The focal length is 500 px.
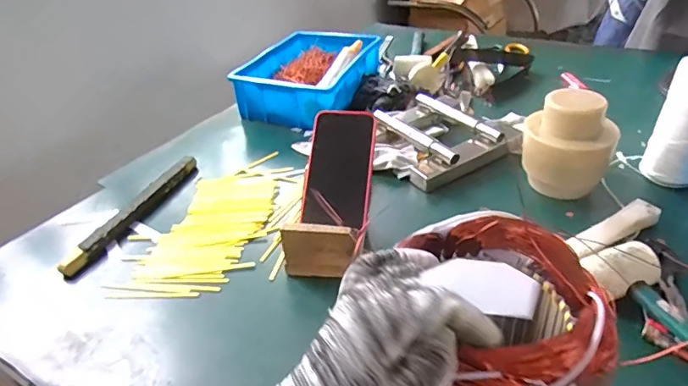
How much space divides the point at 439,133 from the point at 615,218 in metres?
0.306

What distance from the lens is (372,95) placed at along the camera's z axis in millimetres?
905

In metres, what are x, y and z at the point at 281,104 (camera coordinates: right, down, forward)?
(-0.110, -0.156, 0.881)

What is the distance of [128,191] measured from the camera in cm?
77.9

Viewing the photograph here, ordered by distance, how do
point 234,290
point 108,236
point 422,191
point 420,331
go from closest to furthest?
point 420,331 → point 234,290 → point 108,236 → point 422,191

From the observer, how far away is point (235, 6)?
169.6 cm

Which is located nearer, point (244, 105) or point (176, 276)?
point (176, 276)

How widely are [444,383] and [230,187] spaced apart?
1.702 feet

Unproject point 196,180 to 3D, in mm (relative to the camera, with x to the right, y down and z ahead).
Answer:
(-229, -19, 773)

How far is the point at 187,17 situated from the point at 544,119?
128.0cm

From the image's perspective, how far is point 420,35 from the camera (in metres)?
1.236

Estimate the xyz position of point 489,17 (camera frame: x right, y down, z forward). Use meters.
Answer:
(0.589, -0.713, 2.027)

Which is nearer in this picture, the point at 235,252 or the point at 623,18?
the point at 235,252

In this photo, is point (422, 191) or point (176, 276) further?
point (422, 191)

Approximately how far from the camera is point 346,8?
1958mm

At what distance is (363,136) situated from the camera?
625 millimetres

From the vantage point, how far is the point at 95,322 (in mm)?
538

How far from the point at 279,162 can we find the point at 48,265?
1.123 ft

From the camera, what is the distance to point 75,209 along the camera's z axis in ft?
2.308

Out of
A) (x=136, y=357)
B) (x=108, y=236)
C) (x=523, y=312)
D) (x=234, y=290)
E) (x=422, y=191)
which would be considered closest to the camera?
(x=523, y=312)

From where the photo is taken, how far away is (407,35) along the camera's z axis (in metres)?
1.310

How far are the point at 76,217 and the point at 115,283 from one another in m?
0.174

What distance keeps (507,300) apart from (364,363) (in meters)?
0.095
